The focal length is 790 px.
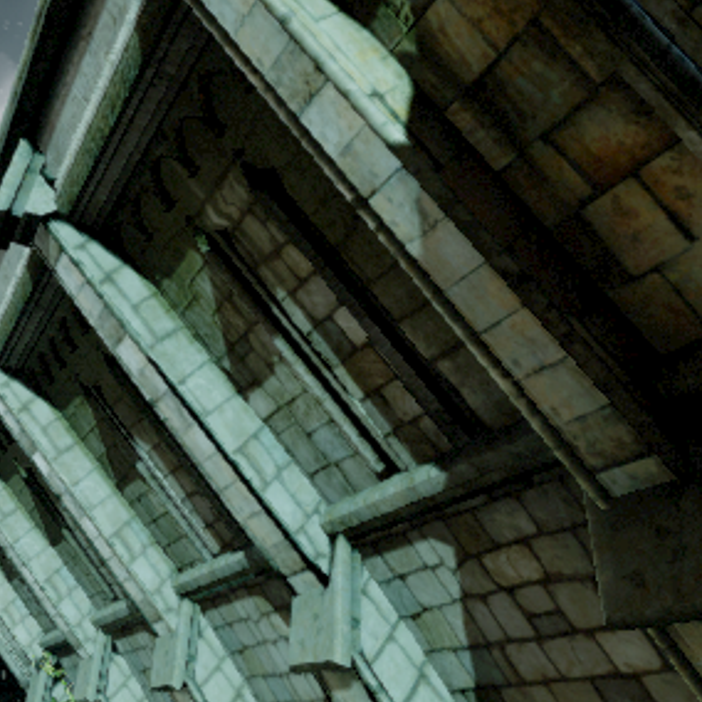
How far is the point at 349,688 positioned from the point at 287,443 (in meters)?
1.93

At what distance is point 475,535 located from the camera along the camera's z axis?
19.5 ft

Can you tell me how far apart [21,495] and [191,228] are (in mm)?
8189

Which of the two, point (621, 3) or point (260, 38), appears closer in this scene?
point (621, 3)

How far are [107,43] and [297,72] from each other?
213 centimetres

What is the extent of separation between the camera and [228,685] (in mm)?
9955

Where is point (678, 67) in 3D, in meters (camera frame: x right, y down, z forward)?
(1.51, -1.32, 3.55)

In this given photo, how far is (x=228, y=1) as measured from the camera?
13.5ft

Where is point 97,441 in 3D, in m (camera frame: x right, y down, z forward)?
(-3.02, 0.98, 9.61)

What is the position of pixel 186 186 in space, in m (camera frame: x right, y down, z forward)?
(-1.28, -1.30, 5.95)

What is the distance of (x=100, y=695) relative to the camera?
12.6m

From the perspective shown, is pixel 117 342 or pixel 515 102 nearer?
pixel 515 102

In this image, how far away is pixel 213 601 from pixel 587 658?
5023 millimetres

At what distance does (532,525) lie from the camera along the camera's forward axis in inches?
217

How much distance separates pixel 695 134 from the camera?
349 centimetres

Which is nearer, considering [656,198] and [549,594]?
[656,198]

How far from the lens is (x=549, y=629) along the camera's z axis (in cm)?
590

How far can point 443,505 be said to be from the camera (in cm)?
593

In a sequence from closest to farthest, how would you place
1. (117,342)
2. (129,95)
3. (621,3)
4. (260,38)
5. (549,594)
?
(621,3), (260,38), (129,95), (549,594), (117,342)

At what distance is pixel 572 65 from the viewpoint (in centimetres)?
366

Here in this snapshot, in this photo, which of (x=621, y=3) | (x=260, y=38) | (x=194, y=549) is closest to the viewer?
(x=621, y=3)

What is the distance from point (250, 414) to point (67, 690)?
974 cm

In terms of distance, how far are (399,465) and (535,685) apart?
1754 millimetres
